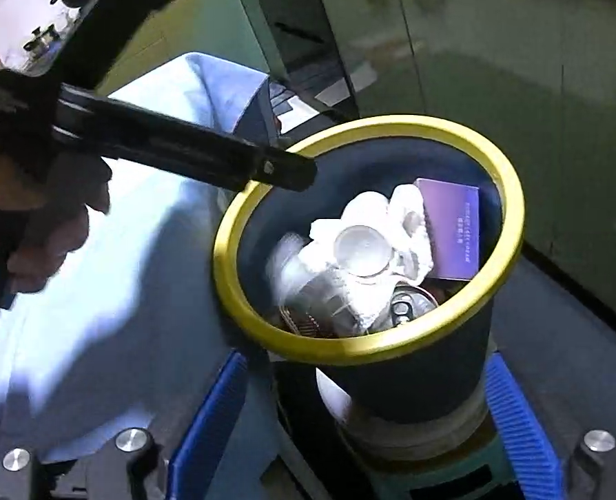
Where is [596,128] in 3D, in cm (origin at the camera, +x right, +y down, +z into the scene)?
(42.5, -18.6, 50.8)

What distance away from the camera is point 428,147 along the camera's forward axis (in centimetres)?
34.4

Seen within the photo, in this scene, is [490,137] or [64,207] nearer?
[64,207]

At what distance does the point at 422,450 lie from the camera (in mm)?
432

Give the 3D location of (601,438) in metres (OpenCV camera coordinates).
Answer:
(0.057, 0.038, 0.063)

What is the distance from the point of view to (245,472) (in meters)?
0.213

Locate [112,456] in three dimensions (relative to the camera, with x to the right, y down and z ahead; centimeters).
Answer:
(-3.9, 3.9, 6.9)

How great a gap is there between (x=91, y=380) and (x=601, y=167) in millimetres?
702

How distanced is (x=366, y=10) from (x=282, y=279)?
835 millimetres

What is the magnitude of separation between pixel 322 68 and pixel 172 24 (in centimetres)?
81.2

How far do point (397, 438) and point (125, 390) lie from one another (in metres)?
0.316

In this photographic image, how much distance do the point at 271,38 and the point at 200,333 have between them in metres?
1.721

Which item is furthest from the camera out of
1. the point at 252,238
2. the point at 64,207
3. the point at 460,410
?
the point at 460,410

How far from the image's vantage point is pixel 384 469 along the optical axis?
474mm

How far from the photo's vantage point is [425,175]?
1.184 ft

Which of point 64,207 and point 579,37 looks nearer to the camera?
point 64,207

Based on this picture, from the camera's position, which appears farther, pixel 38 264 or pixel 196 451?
pixel 38 264

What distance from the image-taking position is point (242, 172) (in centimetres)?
16.3

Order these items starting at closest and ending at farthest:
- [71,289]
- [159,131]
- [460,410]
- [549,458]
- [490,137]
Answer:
[549,458]
[159,131]
[71,289]
[460,410]
[490,137]

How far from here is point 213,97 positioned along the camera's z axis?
0.524 metres

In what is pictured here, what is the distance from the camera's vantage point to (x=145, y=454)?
0.072 m

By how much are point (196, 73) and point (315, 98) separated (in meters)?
1.255

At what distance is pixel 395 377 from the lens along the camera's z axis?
290 millimetres
